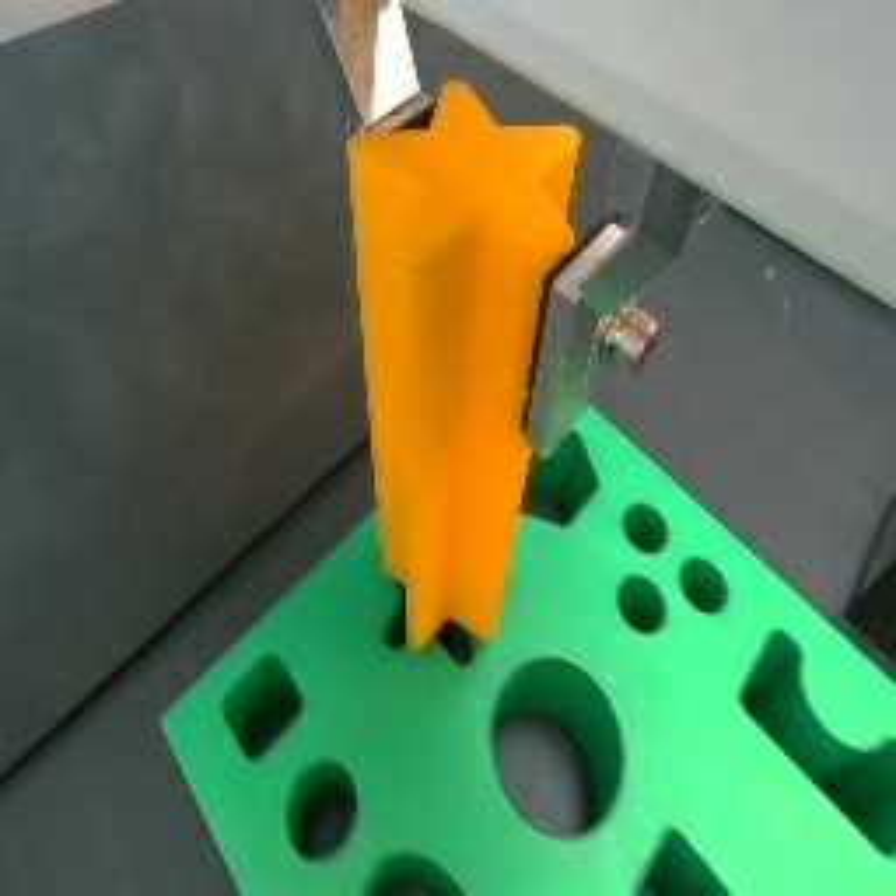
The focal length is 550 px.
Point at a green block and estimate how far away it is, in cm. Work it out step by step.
Location: (726, 736)
Endpoints: (229, 654), (859, 654)
Span in pixels = 859 - 229 = 630 px
Physical span: about 27.2 cm
Depth = focal length * physical span / span in pixels = 550 * 27.2 / 630 = 23.7 cm
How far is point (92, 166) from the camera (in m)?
0.249
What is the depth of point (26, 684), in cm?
24.7
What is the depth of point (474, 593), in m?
0.201
